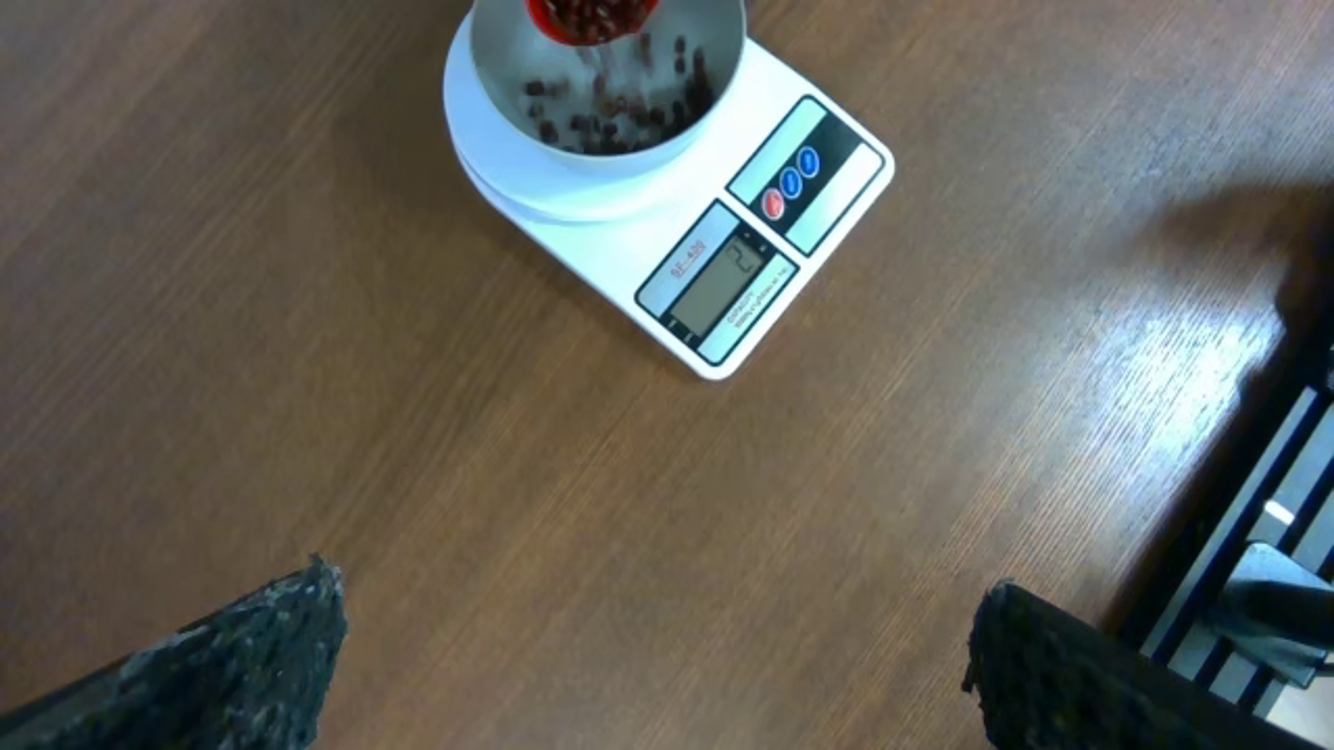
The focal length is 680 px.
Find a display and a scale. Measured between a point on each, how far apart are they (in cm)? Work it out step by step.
Display: pixel (720, 282), depth: about 34.1 cm
Scale: pixel (701, 238), depth: about 34.1 cm
Gap across the image: about 2.4 cm
Depth gap = 34.1 - 34.1 = 0.0 cm
Distance = sqrt(gap across the image^2 + depth gap^2) = sqrt(2.4^2 + 0.0^2) = 2.4 cm
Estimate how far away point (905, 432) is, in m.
0.345
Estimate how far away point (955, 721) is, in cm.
32.4
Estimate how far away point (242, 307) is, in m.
0.368
